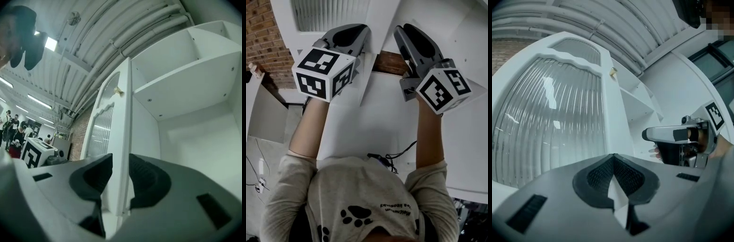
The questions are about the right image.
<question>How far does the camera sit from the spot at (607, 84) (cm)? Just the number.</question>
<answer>17.2</answer>
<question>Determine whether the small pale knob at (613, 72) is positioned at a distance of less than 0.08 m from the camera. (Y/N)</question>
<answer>N</answer>
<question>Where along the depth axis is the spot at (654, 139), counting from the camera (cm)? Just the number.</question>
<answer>11.6</answer>
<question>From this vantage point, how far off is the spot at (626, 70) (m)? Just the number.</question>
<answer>0.457</answer>
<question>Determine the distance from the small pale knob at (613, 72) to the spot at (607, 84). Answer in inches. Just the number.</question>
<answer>2.0</answer>
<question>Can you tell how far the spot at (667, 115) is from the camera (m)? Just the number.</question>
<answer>0.846</answer>
